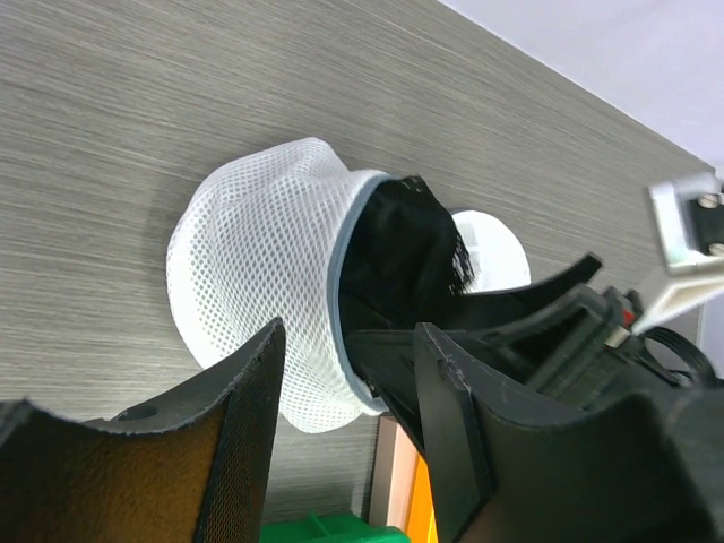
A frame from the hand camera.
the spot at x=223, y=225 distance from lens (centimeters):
25.7
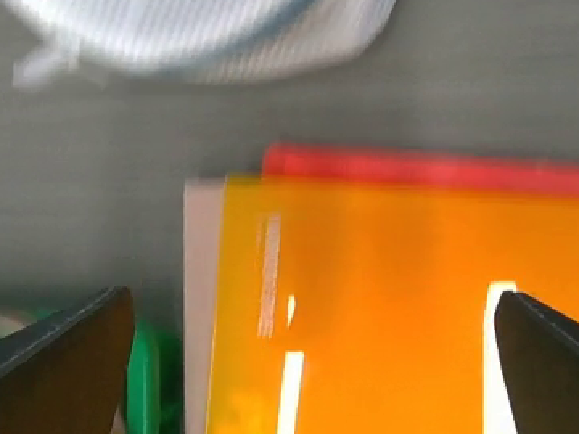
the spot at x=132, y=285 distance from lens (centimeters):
36.4
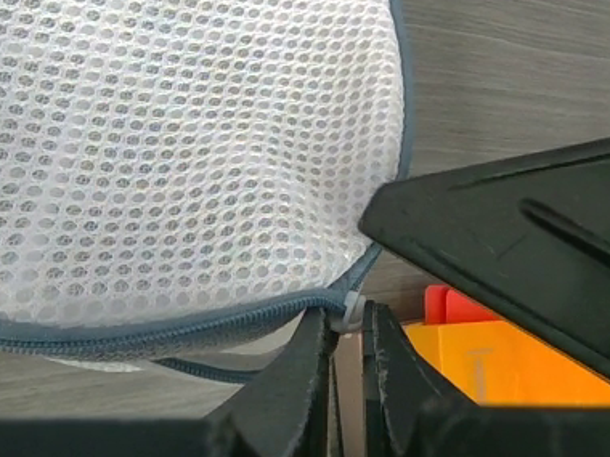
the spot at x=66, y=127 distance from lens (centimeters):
13.3
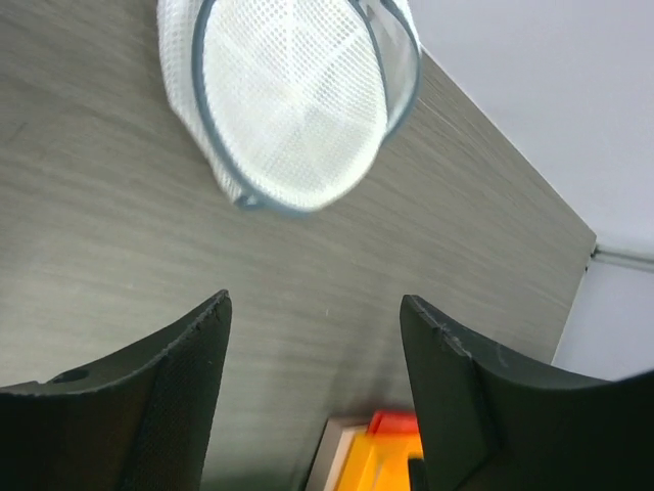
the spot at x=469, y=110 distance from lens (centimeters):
43.2
